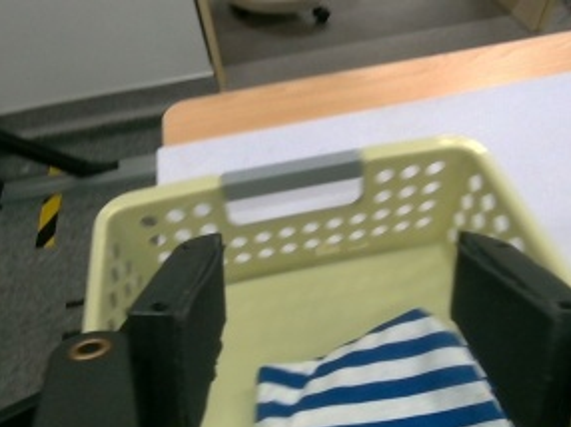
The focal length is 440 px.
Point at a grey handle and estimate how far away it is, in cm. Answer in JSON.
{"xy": [274, 178], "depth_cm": 23.6}
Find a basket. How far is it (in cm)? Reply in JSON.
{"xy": [332, 268], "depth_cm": 29.2}
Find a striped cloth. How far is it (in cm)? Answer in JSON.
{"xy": [382, 410], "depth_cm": 21.3}
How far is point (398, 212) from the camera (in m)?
0.274
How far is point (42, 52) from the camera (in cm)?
122.0
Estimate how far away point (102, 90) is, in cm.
136.3
